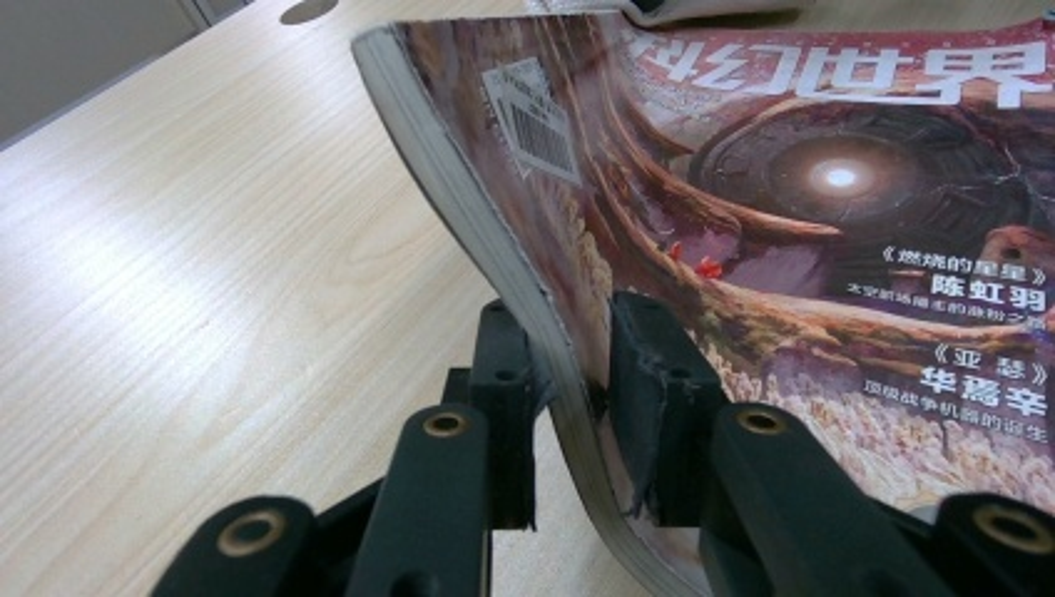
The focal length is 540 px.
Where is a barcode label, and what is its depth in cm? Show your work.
Location: (533, 118)
Endpoints: (513, 64), (552, 172)
Size in the image = √((552 - 513)² + (172 - 64)²) = 115 px
Real size ≈ 3.0 cm
Depth = focal length · real size / size in the image = 540 · 3.0 / 115 = 14.1 cm
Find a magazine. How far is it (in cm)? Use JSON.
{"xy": [792, 180], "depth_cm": 19.6}
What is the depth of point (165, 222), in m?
0.277
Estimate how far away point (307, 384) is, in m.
0.191
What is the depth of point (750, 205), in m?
0.193
